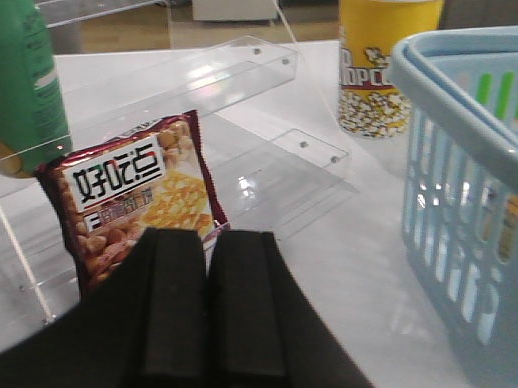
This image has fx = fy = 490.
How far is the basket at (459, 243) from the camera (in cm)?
36.6
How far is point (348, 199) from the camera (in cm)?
51.2
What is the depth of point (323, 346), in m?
0.077
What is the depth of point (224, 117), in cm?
68.3
